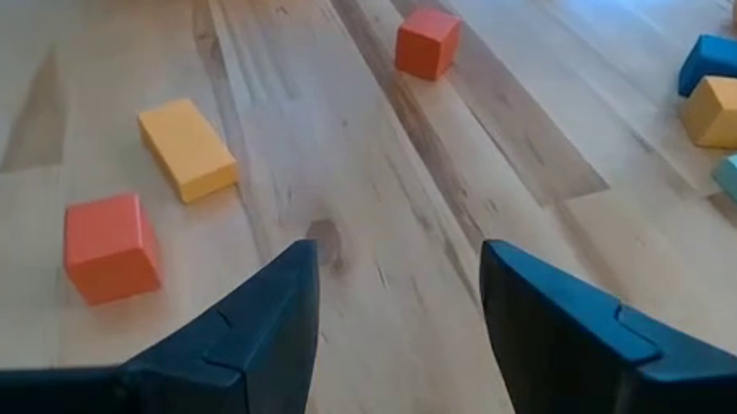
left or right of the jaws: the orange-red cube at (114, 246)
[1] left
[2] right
1
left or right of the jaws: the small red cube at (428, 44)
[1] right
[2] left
1
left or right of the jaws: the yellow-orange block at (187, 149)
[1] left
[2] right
1
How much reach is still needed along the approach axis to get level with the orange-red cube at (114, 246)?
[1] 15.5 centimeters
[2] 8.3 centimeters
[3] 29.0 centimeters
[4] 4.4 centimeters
2
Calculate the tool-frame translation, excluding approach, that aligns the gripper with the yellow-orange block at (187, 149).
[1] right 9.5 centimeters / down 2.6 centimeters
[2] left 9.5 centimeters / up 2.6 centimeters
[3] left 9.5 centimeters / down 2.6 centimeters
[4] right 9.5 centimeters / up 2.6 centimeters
3
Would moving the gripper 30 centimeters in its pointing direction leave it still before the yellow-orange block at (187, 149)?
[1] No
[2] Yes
1
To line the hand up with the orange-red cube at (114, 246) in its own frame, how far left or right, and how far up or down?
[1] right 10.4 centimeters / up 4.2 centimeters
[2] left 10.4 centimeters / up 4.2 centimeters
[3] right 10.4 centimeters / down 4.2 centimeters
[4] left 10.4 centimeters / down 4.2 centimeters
4
